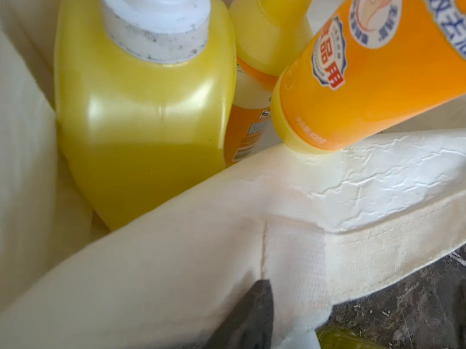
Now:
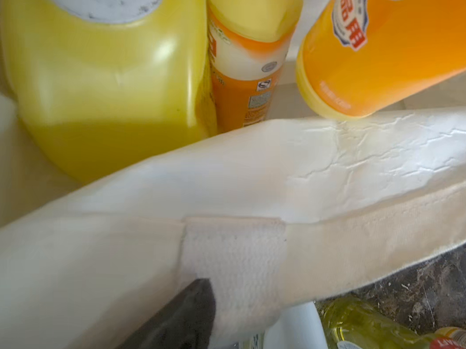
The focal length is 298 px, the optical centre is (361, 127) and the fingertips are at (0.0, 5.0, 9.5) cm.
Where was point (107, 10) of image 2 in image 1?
[166, 52]
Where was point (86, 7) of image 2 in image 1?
[148, 50]
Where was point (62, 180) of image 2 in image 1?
[75, 199]
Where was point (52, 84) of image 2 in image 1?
[98, 116]
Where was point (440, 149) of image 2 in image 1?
[432, 166]
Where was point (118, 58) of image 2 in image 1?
[163, 93]
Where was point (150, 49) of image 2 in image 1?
[192, 84]
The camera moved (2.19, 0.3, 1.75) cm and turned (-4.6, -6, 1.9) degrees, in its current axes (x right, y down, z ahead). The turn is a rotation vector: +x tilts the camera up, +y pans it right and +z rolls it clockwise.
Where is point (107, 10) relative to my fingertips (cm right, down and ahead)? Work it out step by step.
In image 1: (166, 52)
Lens distortion: small
Corrected for the turn = (166, 52) rotated by (4.6, 6, -1.9) degrees = (202, 37)
Parallax in x = 202 - 107 = 95 px
Pixels from centre = 202 - 361 = -159 px
Depth = (focal length × move right - pixels from centre × move ahead) / parallax = (298 × 2.19 - (-159) × 1.75) / 95 = (652.62 - (-278.25)) / 95 = 930.87 / 95 = 9.8 cm
Right of the camera ≈ -8.4 cm
Down from the camera ≈ -3.6 cm
Offset = (right, down, depth) - fingertips = (-8.4, -3.6, 9.8) - (0.0, 5.0, 9.5) = (-8.4, -8.6, 0.3) cm
Is that point where the fingertips would close? no
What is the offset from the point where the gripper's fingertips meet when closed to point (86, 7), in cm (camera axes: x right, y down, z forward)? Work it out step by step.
In image 1: (148, 50)
Lens distortion: small
Corrected for the turn = (148, 50) rotated by (4.6, 6, -1.9) degrees = (185, 36)
Parallax in x = 185 - 86 = 99 px
Pixels from centre = 185 - 361 = -176 px
Depth = (focal length × move right - pixels from centre × move ahead) / parallax = (298 × 2.19 - (-176) × 1.75) / 99 = (652.62 - (-308)) / 99 = 960.62 / 99 = 9.7 cm
Right of the camera ≈ -9.0 cm
Down from the camera ≈ -3.7 cm
Offset = (right, down, depth) - fingertips = (-9.0, -3.7, 9.7) - (0.0, 5.0, 9.5) = (-9.0, -8.7, 0.2) cm
Is that point where the fingertips would close? no
